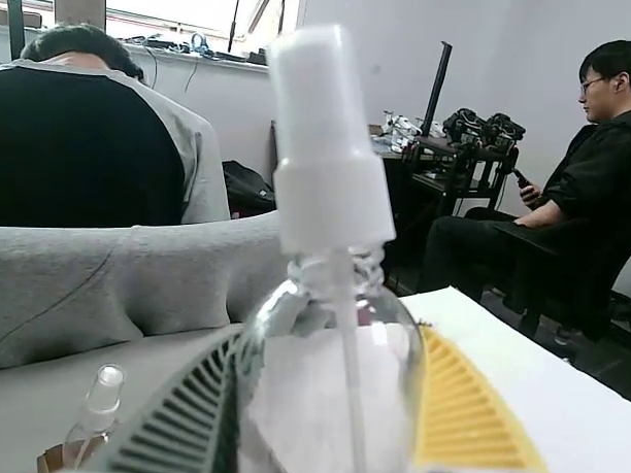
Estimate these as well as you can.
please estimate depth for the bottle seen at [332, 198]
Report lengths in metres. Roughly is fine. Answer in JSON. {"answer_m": 0.09}
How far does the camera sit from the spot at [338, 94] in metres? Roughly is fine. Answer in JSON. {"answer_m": 0.09}
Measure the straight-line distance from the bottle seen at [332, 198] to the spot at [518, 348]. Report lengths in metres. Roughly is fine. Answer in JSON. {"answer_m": 0.69}
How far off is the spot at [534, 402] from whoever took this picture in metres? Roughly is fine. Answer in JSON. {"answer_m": 0.58}
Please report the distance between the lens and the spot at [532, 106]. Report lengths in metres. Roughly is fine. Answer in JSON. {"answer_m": 3.11}
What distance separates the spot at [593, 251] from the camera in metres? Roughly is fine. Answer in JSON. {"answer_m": 1.51}
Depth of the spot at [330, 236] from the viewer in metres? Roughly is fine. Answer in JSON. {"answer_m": 0.09}
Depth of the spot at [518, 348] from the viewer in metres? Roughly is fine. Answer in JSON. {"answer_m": 0.69}
